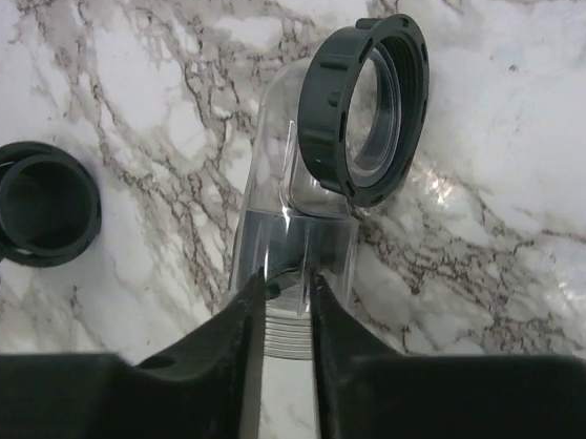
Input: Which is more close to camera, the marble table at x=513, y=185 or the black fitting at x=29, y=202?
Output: Of the marble table at x=513, y=185 and the black fitting at x=29, y=202, the shallower in depth is the marble table.
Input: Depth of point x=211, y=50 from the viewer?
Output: The camera is separated from point x=211, y=50 by 22.6 cm.
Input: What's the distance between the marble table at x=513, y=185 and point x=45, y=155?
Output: Measured point to point, the marble table at x=513, y=185 and point x=45, y=155 are 24.7 cm apart.
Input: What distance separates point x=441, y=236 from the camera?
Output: The distance between the lens and point x=441, y=236 is 17.9 cm.
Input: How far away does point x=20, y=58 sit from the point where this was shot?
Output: The photo places point x=20, y=58 at a depth of 28.8 cm.
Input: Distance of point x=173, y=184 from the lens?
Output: The depth of point x=173, y=184 is 23.7 cm.
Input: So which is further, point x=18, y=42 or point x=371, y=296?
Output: From the camera's viewpoint, the farther of point x=18, y=42 and point x=371, y=296 is point x=18, y=42.
